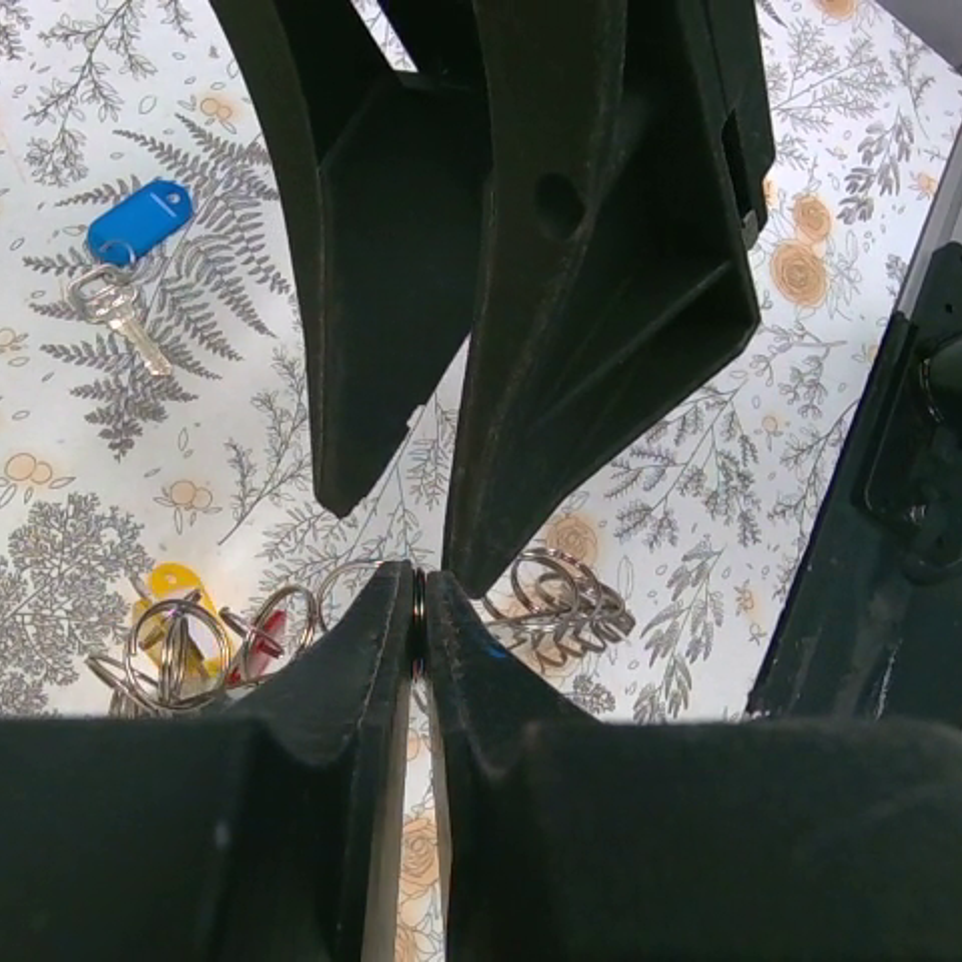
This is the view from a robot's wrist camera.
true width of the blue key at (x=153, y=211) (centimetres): 2.3
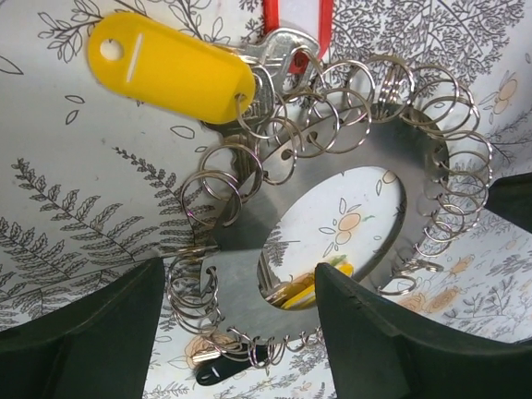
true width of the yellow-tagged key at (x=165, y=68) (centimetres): 2.1
